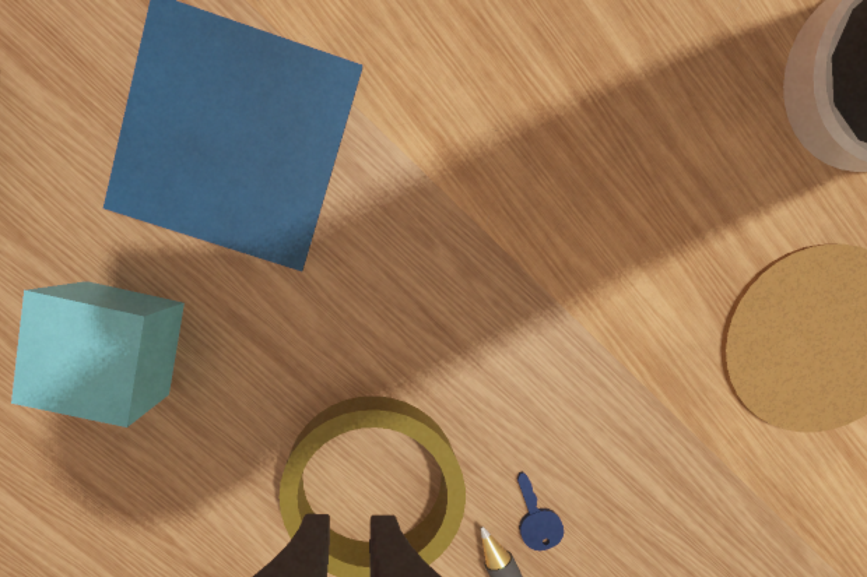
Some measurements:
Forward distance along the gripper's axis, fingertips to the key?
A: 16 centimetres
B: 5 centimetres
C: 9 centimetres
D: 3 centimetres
A
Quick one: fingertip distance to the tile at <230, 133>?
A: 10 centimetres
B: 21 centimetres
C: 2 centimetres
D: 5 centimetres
B
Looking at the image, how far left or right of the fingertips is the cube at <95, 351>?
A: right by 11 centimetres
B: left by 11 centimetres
B
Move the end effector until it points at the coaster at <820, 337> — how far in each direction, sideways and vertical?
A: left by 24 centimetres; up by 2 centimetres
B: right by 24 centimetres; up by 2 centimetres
B
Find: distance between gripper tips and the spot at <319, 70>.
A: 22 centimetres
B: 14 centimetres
A
